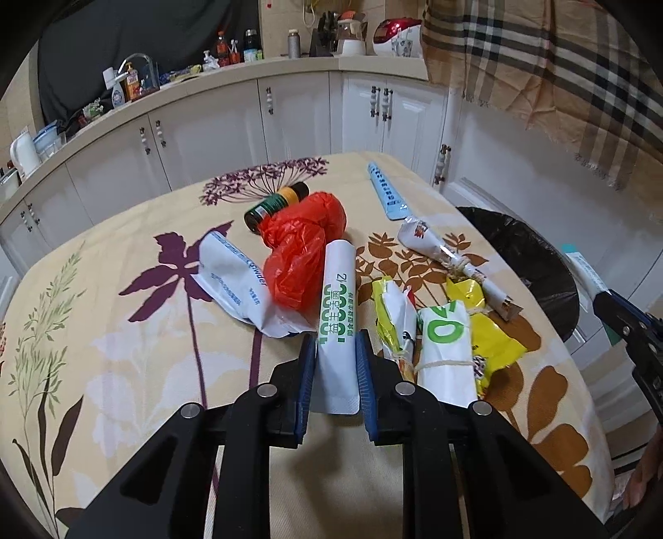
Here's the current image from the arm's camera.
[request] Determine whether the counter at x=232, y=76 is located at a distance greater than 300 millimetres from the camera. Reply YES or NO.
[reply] YES
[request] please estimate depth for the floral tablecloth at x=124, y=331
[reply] It's 148 millimetres away.
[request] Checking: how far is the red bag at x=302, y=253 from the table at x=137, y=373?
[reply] roughly 144 millimetres
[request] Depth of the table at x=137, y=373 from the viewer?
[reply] The camera is 128 millimetres from the table at x=137, y=373.
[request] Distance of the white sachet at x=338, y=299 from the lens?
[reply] The depth is 132 millimetres.
